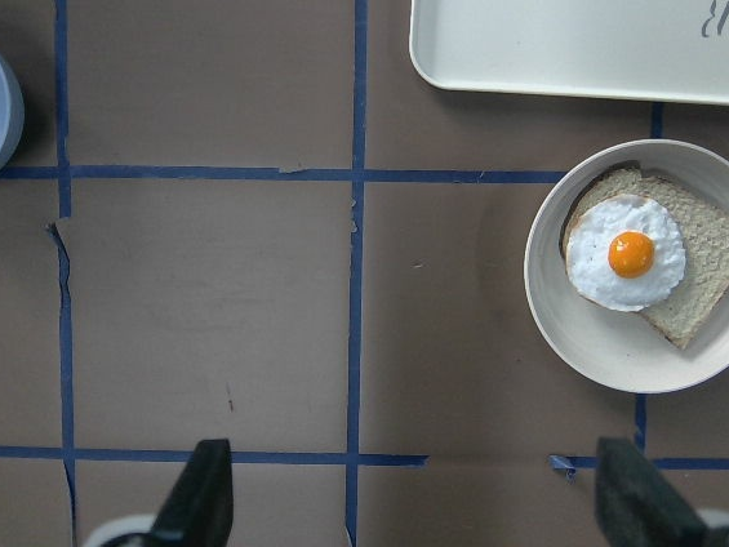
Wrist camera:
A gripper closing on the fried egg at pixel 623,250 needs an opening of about 3.6 inches.
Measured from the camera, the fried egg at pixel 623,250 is 17.9 inches away.
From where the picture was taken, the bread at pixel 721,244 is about 18.3 inches away.
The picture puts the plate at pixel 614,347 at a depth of 19.3 inches.
